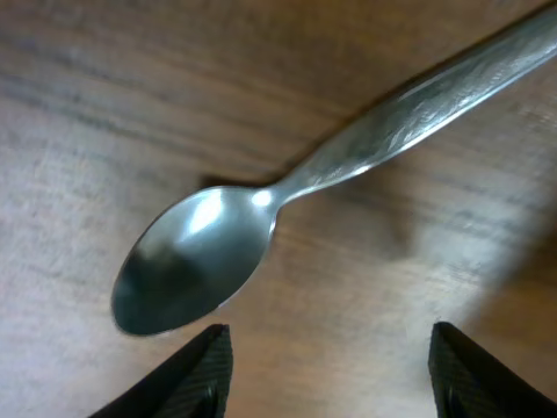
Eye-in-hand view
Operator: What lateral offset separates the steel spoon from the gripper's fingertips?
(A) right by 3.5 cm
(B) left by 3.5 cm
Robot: B
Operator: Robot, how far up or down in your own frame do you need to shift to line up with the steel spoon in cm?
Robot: Up by 1.8 cm.
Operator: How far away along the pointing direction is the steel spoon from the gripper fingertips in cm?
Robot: 1.3 cm.
